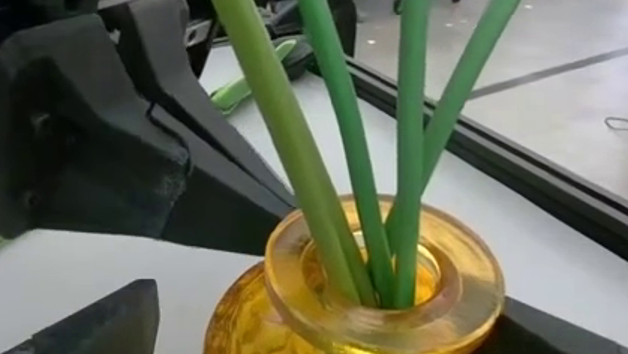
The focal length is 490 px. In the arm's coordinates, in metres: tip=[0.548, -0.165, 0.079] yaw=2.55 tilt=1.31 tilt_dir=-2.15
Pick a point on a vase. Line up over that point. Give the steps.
Vase: at (372, 348)
Spot straight below the gripper: (310, 297)
Error right in the image ~ 0.009 m
Error up in the image ~ -0.023 m
Image right, in the arm's axes = (cos(yaw), sin(yaw)) = (cos(2.55), sin(2.55)) = (-0.830, 0.558)
Image up, in the arm's axes = (-sin(yaw), cos(yaw)) = (-0.558, -0.830)
Move = error right * image right + error up * image up = 0.009 * (-0.830, 0.558) + (-0.023) * (-0.558, -0.830) = (0.005, 0.024) m
Target = tip + move = (0.548, -0.165) + (0.005, 0.024) = (0.553, -0.141) m
Distance to move = sqrt(0.005**2 + 0.024**2) = 0.025 m
Lined up before the move (within 0.02 m)? 0.025 >= 0.02, so no
